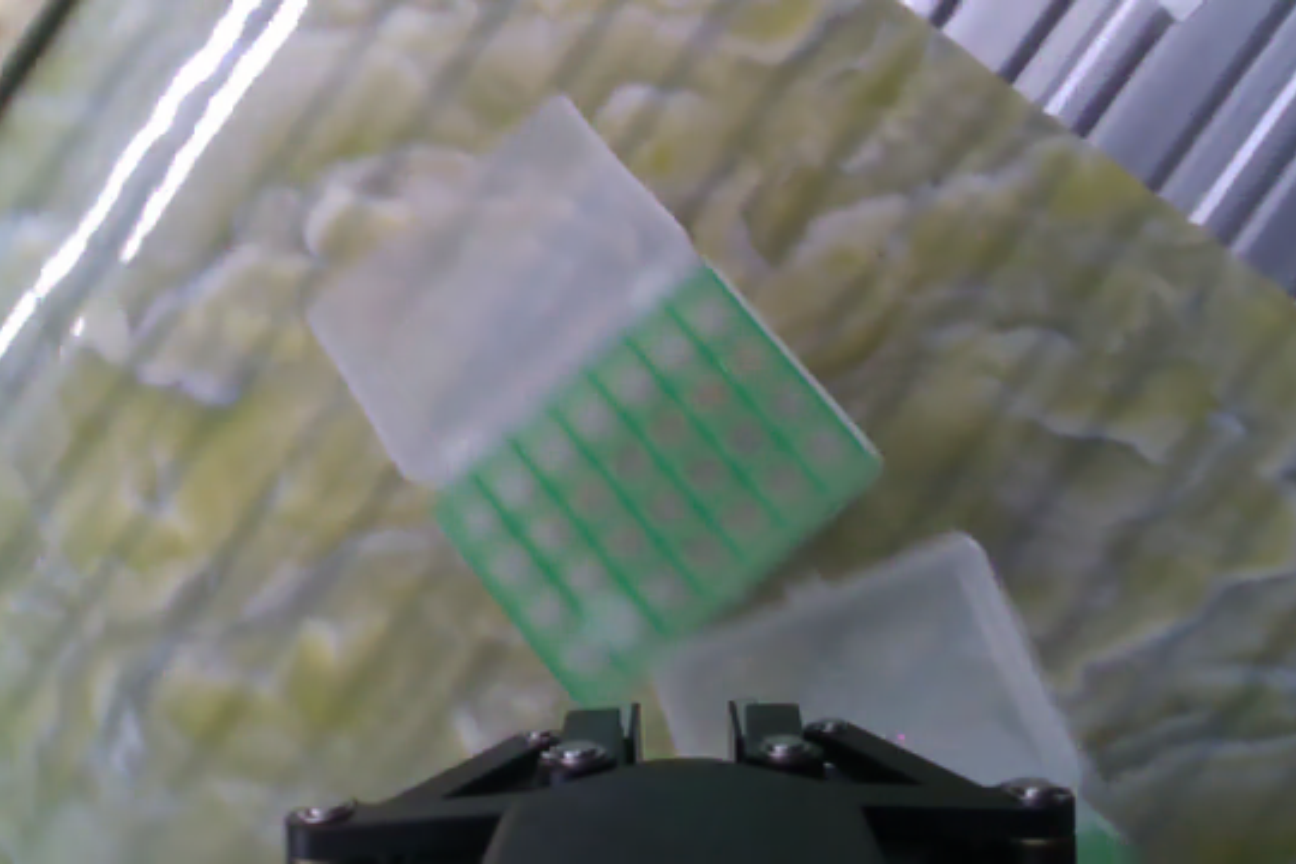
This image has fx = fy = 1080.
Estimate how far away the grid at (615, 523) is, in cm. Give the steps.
Actual size ≈ 12.2 cm
Opposite edges: (509, 615), (798, 366)
Size in the image = sqrt((798 - 509)^2 + (615 - 366)^2) = 381 px
Distance = focal length * actual size / size in the image = 1080 * 12.2 / 381 = 34.6 cm
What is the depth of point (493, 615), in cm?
48.5
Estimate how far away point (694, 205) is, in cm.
48.0
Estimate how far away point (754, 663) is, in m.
0.480
